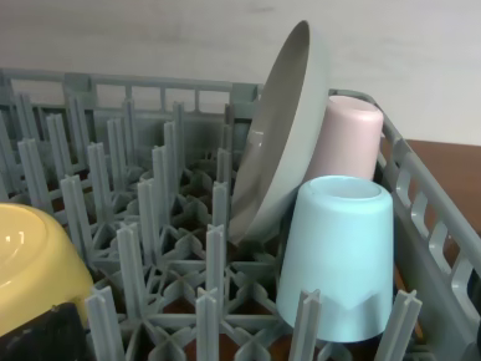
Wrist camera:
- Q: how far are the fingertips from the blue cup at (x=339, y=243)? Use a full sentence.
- The gap from the gripper tips to the blue cup at (x=339, y=243) is around 138 millimeters.
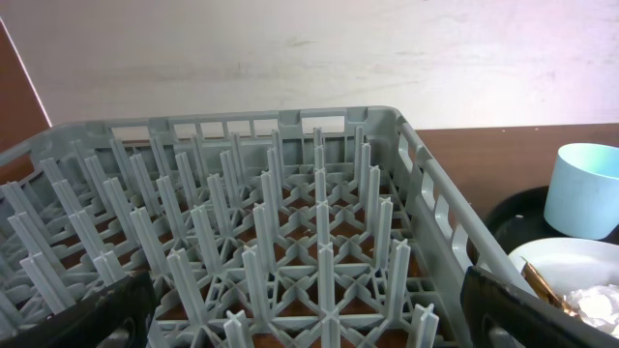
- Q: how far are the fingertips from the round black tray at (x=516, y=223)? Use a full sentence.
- The gap from the gripper tips to the round black tray at (x=516, y=223) is around 352 millimeters.
